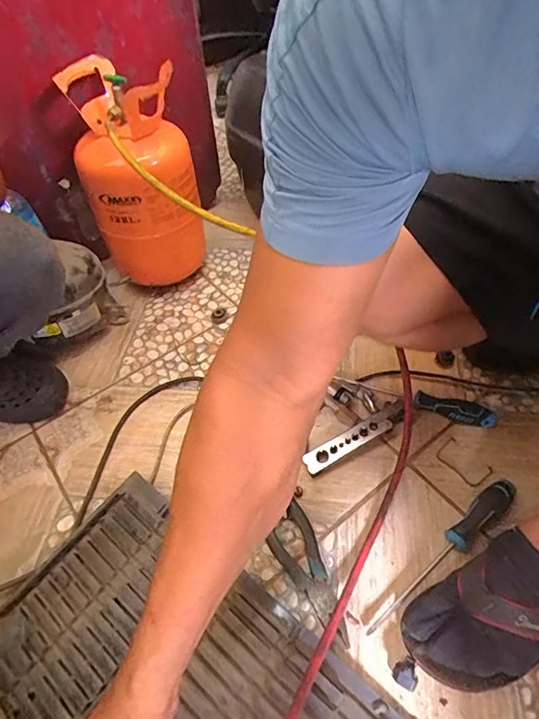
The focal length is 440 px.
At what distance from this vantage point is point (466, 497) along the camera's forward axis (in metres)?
0.579

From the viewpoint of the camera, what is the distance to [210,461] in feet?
1.061

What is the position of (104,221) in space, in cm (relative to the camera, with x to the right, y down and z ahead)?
(-27.0, -22.4, 71.9)

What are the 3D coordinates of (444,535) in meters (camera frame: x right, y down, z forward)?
(0.217, 0.219, 0.547)

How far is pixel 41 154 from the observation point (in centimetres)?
73.7

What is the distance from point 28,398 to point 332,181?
61.0 cm

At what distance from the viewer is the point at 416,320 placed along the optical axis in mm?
506

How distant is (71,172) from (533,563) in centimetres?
95.2

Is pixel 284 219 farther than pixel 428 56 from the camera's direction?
Yes

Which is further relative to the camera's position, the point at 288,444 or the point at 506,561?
the point at 506,561

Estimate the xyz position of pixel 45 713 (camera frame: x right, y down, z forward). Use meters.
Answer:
(-0.227, 0.359, 0.448)

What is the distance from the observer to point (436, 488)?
592 millimetres

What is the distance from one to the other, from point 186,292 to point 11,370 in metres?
0.334

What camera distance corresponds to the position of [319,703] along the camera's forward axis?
0.440m

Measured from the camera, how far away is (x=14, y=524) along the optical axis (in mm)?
597

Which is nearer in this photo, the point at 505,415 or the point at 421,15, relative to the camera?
the point at 421,15

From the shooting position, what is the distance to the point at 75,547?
0.540 meters

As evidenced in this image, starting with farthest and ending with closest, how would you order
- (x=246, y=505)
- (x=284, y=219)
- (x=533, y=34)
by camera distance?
(x=246, y=505)
(x=284, y=219)
(x=533, y=34)

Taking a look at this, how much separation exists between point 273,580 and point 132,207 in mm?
584

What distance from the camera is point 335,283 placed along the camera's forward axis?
268 millimetres

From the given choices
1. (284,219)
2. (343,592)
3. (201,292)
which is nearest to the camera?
(284,219)

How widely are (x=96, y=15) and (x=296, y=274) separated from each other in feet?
2.246

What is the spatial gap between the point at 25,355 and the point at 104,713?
545 mm
